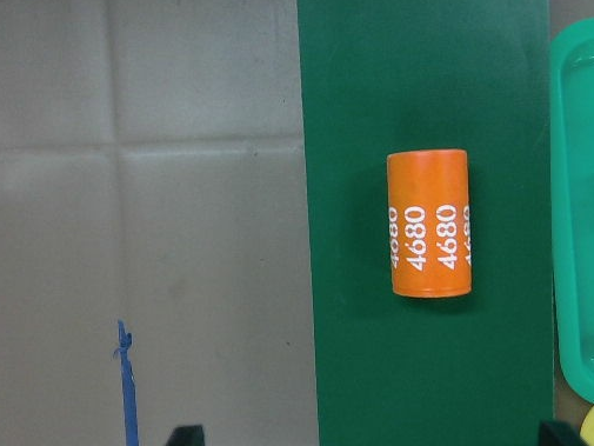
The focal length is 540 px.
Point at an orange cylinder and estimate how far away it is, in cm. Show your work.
Pixel: (428, 192)
Opposite edges: (426, 151), (432, 297)
Size in pixels = sqrt((432 - 426)^2 + (297 - 151)^2) = 146 px
True size ≈ 8.4 cm
Distance from the camera = focal length * true size / size in pixels = 540 * 8.4 / 146 = 31.1 cm
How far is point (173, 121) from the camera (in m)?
0.411
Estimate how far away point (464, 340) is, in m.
0.337
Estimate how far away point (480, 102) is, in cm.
32.4
